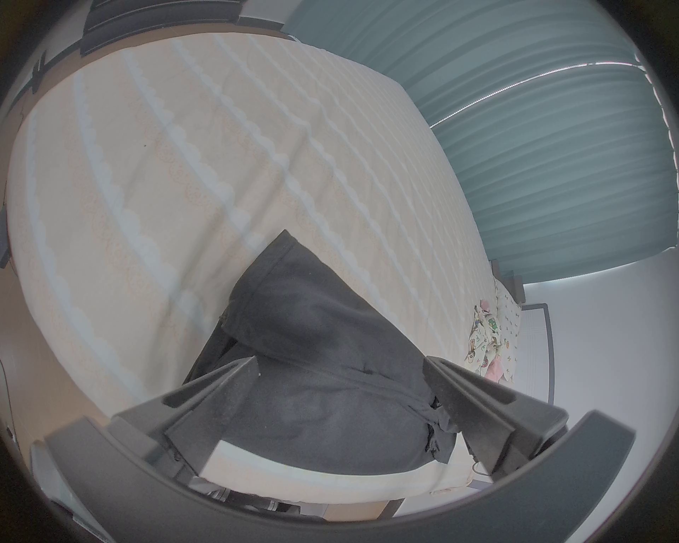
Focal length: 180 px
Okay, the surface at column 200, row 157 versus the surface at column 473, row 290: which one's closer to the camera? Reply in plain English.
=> The surface at column 200, row 157 is nearer the lens.
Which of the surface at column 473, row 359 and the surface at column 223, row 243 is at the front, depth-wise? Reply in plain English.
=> That would be the surface at column 223, row 243.
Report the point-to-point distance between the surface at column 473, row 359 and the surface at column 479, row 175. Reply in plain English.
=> approx 136.1 centimeters
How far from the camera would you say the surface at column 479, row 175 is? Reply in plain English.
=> Approximately 110.2 centimeters.
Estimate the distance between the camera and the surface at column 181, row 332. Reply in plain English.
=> The surface at column 181, row 332 sits about 10.5 centimeters away.
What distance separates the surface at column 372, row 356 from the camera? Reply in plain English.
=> Looks like 21.2 centimeters.
